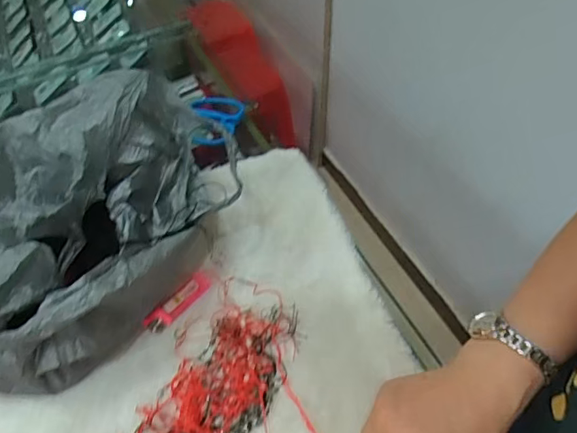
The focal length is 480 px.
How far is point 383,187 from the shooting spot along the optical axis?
59.22 inches

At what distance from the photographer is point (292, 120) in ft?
5.592

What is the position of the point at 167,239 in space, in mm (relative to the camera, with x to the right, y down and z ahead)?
(-113, 21, 441)

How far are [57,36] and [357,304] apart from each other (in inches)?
33.46

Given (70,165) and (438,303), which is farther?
(438,303)

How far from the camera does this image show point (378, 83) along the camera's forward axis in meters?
1.324

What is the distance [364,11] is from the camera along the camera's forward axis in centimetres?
118.3

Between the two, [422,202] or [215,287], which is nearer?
[215,287]

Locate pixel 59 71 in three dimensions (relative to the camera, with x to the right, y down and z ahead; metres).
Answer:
(-0.379, -0.239, 0.766)

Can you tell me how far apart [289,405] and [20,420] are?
0.243 metres

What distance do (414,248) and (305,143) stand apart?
0.604 meters

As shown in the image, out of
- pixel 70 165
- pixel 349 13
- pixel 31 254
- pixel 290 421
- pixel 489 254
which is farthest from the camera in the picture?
pixel 489 254

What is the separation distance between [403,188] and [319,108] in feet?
1.504

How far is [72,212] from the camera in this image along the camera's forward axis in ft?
1.452

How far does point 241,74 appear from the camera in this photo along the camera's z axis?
1775 mm

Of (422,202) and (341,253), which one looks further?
(422,202)

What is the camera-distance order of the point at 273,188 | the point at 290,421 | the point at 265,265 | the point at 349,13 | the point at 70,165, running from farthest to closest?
the point at 349,13, the point at 273,188, the point at 265,265, the point at 70,165, the point at 290,421

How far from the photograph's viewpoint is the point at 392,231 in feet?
5.096

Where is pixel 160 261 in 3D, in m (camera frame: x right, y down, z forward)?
(-0.112, 0.040, 0.412)

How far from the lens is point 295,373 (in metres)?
0.444

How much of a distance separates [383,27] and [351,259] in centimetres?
90.4

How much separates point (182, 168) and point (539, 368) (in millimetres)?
374

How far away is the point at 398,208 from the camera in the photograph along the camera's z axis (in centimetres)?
149.1
